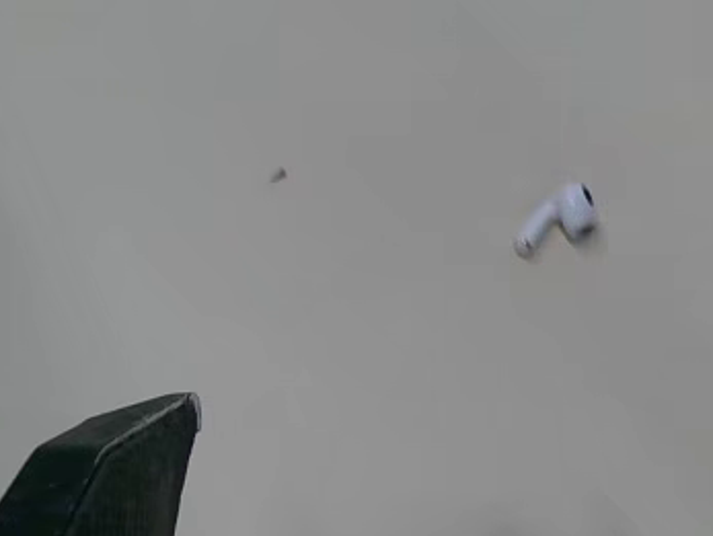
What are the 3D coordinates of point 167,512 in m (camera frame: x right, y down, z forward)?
(-0.022, 0.029, 0.093)

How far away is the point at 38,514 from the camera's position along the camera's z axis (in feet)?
0.221

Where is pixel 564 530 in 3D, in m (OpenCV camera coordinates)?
(0.055, 0.070, 0.203)

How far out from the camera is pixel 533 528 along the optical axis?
0.203 metres

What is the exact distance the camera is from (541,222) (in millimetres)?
260

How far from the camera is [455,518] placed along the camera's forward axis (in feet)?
0.672

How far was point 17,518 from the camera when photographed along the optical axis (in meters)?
0.067

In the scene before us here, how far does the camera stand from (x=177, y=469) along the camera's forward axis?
0.098 metres

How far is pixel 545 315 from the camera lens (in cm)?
24.4

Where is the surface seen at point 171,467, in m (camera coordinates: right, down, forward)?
(-0.022, 0.024, 0.094)

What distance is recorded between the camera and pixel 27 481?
0.236 feet

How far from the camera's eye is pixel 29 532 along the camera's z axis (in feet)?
0.214
